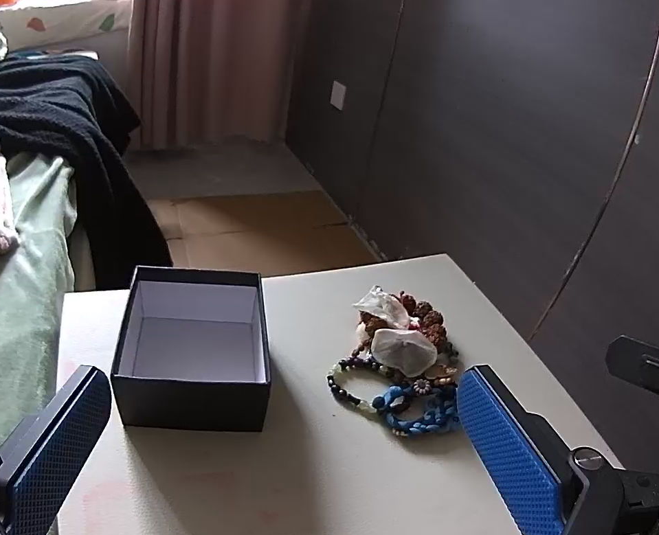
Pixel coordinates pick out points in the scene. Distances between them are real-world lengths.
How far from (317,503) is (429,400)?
13.7cm

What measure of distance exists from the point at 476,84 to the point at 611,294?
534 millimetres

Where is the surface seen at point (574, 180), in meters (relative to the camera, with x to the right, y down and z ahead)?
(0.454, -0.150, 0.674)

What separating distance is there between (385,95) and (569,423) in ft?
3.44

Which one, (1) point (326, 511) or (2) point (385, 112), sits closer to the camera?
(1) point (326, 511)

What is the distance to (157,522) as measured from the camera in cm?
21.6

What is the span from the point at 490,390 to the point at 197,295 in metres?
0.29

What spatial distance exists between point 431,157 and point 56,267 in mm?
894

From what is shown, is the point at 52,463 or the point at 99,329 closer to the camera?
the point at 52,463

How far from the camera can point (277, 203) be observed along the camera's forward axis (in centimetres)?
145.1

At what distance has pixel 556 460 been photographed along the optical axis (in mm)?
71

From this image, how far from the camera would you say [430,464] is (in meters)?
0.29

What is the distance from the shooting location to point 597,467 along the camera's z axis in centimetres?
6.6

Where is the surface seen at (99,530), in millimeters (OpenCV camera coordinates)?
(-136, 168, 197)

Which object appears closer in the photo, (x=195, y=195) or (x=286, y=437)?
(x=286, y=437)

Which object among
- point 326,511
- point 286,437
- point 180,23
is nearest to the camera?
point 326,511

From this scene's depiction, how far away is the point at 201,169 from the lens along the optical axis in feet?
5.12

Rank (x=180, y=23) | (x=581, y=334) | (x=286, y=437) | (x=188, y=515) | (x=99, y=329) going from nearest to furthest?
(x=188, y=515)
(x=286, y=437)
(x=99, y=329)
(x=581, y=334)
(x=180, y=23)

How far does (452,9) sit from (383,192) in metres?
0.57

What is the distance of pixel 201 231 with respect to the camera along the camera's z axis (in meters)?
1.24

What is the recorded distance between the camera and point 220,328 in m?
0.36

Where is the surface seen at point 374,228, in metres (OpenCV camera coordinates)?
(0.142, -0.120, 1.306)

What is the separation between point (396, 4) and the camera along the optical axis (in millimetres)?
1028
